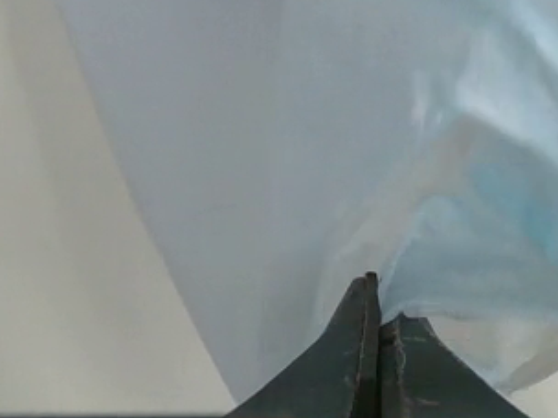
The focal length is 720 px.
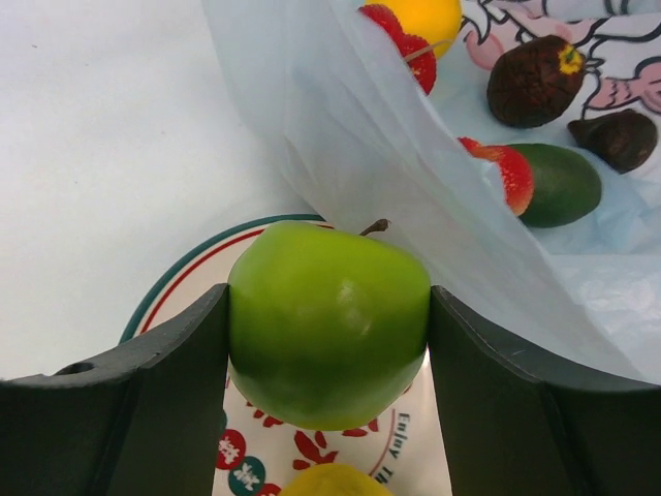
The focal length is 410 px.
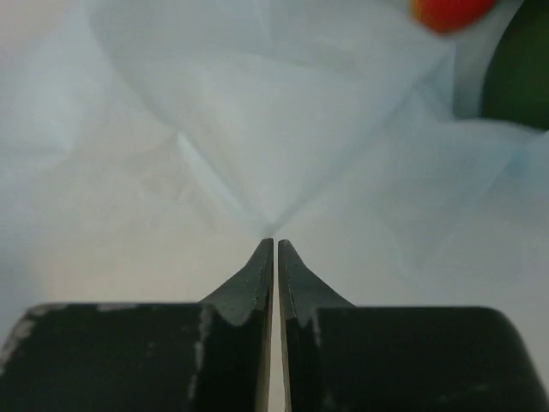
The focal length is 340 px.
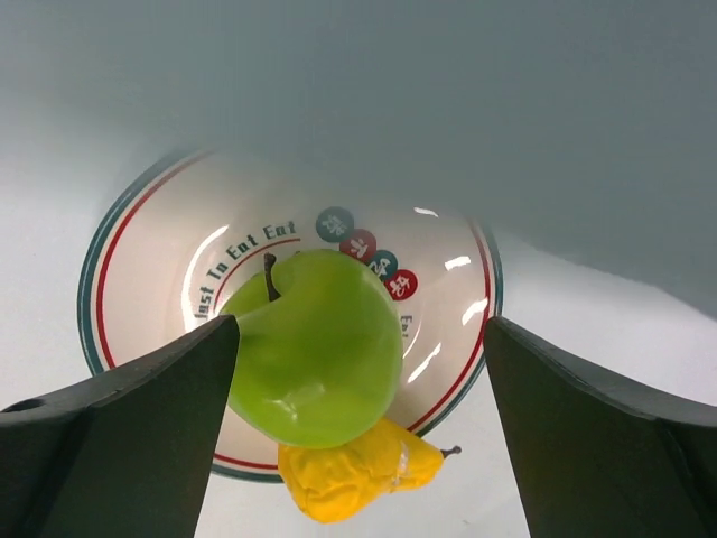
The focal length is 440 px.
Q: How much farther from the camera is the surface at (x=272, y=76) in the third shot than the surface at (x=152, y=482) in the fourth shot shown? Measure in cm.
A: 14.0
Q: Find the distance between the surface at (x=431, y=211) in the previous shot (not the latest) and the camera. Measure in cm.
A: 19.9
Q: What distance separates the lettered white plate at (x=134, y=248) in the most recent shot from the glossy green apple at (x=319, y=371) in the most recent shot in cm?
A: 10.5
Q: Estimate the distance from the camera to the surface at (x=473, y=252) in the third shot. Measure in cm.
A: 18.9
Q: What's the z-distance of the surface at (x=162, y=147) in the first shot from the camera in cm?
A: 35.8
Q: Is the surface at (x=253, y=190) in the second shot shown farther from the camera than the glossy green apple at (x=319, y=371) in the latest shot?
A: yes
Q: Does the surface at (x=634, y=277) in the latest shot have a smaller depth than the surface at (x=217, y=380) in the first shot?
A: yes
